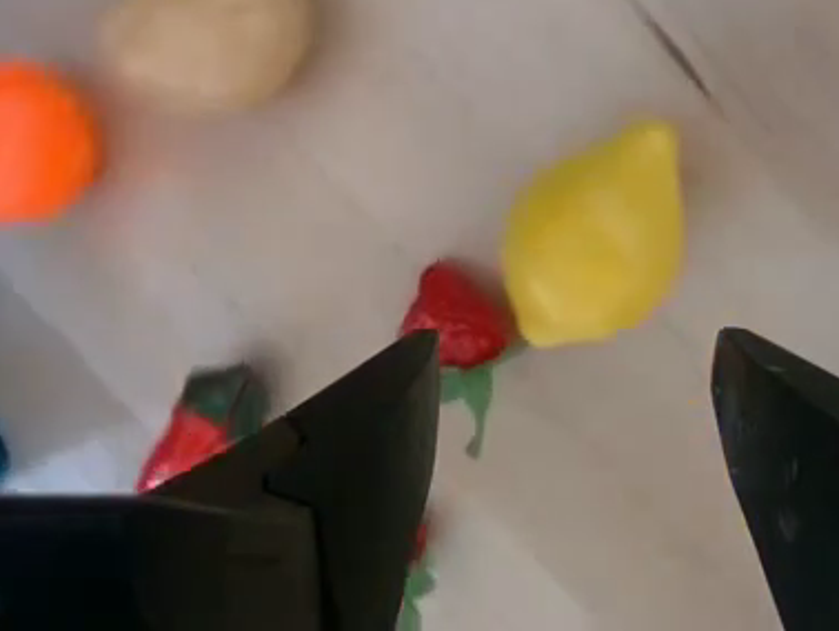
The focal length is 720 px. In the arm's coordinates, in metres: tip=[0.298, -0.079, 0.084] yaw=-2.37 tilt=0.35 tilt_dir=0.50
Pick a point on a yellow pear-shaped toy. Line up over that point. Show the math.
Yellow pear-shaped toy: pixel (591, 249)
Spot straight below the gripper: (647, 264)
Error right in the image ≈ -0.013 m
Error up in the image ≈ 0.003 m
Image right, in the arm's axes = (cos(yaw), sin(yaw)) = (cos(-2.37), sin(-2.37)) = (-0.717, -0.697)
Image up, in the arm's axes = (-sin(yaw), cos(yaw)) = (0.697, -0.717)
Move = error right * image right + error up * image up = -0.013 * (-0.717, -0.697) + 0.003 * (0.697, -0.717) = (0.011, 0.007) m
New position = tip + move = (0.298, -0.079) + (0.011, 0.007) = (0.309, -0.072) m
Distance to move = sqrt(0.011^2 + 0.007^2) = 0.013 m
Lined up to begin with (within 0.02 m)? 0.013 < 0.02, so yes
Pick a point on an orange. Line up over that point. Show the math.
Orange: pixel (5, 143)
Spot straight below the gripper: (647, 264)
Error right in the image ≈ -0.191 m
Error up in the image ≈ 0.021 m
Image right, in the arm's axes = (cos(yaw), sin(yaw)) = (cos(-2.37), sin(-2.37)) = (-0.717, -0.697)
Image up, in the arm's axes = (-sin(yaw), cos(yaw)) = (0.697, -0.717)
Move = error right * image right + error up * image up = -0.191 * (-0.717, -0.697) + 0.021 * (0.697, -0.717) = (0.152, 0.118) m
New position = tip + move = (0.298, -0.079) + (0.152, 0.118) = (0.450, 0.039) m
Distance to move = sqrt(0.152^2 + 0.118^2) = 0.192 m
Lined up to begin with (within 0.02 m)? 0.192 >= 0.02, so no
